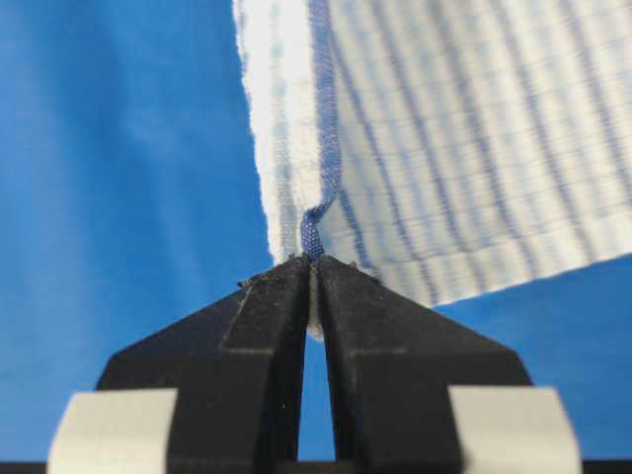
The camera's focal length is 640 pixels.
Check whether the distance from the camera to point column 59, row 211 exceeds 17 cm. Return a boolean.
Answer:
true
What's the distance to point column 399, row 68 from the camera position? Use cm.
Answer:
27.8 cm
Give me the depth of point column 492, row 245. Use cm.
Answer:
27.7 cm
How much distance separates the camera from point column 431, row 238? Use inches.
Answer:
10.8 in
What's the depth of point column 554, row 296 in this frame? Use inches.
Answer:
10.9 in
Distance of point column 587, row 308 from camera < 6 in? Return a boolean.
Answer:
false
